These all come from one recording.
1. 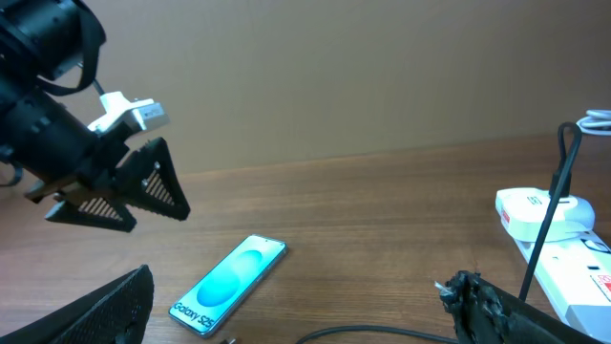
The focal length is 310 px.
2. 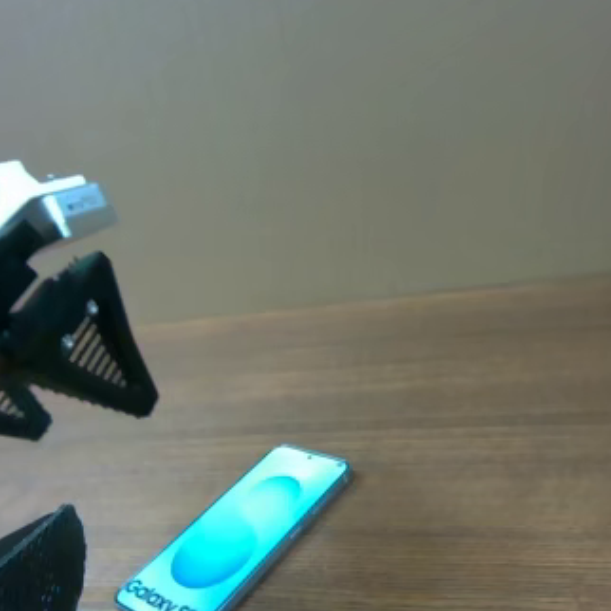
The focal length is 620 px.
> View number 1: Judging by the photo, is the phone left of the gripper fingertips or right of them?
Left.
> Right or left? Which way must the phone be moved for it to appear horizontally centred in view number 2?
Right.
